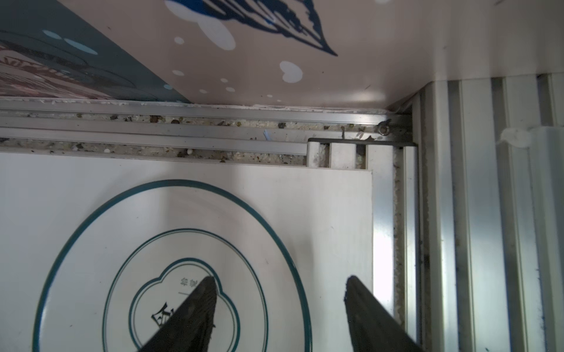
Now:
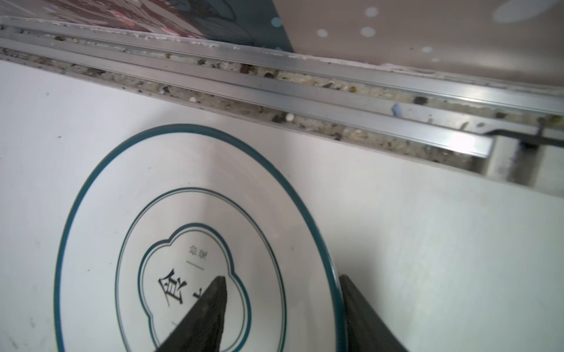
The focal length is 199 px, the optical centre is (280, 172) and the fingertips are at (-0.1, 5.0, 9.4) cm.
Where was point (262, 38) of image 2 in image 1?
[163, 96]
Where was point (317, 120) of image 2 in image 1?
[210, 150]
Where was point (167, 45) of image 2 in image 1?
[77, 107]
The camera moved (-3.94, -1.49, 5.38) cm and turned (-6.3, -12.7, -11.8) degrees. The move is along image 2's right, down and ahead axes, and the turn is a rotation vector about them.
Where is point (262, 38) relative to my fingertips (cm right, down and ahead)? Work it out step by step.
Match in image 1: (163, 96)
Lens distortion: small
Without the rotation = (163, 96) rotated by (6.3, 12.7, 11.8) degrees = (230, 61)
Disparity in x = 230 − 262 = -32 px
Pixels from centre = 230 − 280 = -50 px
Depth = (focal length × move right − pixels from centre × move ahead) / disparity = (199 × (-3.94) − (-50) × 5.38) / (-32) = (-784.06 − (-269)) / (-32) = -515.06 / (-32) = 16.1 cm
Right of the camera ≈ -1.5 cm
Down from the camera ≈ -10.2 cm
From the fingertips = (right, down, depth) − fingertips = (-1.5, -10.2, 16.1) − (-0.1, 5.0, 9.4) = (-1.4, -15.2, 6.7) cm
Between the fingers? no
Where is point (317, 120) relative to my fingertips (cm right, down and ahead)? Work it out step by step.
Match in image 1: (210, 150)
Lens distortion: small
Without the rotation = (210, 150) rotated by (6.3, 12.7, 11.8) degrees = (263, 120)
Disparity in x = 263 − 317 = -54 px
Pixels from centre = 263 − 280 = -17 px
Depth = (focal length × move right − pixels from centre × move ahead) / disparity = (199 × (-3.94) − (-17) × 5.38) / (-54) = (-784.06 − (-91.46)) / (-54) = -692.6 / (-54) = 12.8 cm
Right of the camera = (x − centre x) × depth / focal length = (317 − 280) × 12.8 / 199 = 2.4 cm
Down from the camera = (y − centre y) × depth / focal length = (120 − 172) × 12.8 / 199 = -3.3 cm
From the fingertips = (right, down, depth) − fingertips = (2.4, -3.3, 12.8) − (-0.1, 5.0, 9.4) = (2.5, -8.3, 3.4) cm
Between the fingers? no
